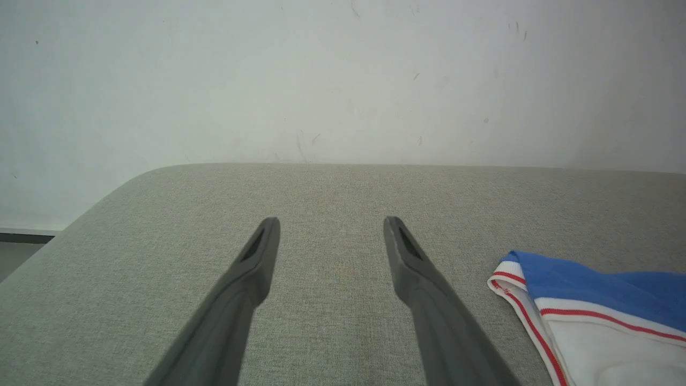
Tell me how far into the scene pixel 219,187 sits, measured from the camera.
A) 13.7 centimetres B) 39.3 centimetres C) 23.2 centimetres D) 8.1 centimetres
B
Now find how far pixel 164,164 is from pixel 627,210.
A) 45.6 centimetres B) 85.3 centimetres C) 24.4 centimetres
B
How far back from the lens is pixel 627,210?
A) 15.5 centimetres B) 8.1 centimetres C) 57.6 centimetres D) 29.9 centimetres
D
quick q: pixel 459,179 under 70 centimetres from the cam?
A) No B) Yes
B
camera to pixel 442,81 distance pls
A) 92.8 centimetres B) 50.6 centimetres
B
